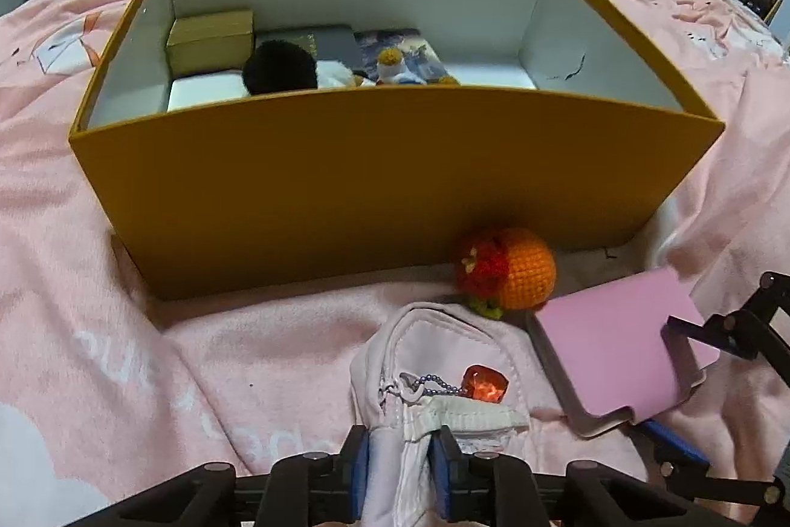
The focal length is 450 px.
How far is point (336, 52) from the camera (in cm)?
26.7
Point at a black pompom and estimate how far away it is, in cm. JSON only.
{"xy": [279, 67], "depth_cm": 16.8}
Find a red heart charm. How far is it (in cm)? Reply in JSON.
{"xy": [483, 383], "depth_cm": 17.9}
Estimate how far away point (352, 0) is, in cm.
27.2
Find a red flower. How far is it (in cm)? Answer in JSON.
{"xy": [486, 268], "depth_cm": 20.7}
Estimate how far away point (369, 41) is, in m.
0.29
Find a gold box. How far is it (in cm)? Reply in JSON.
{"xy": [210, 37], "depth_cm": 22.8}
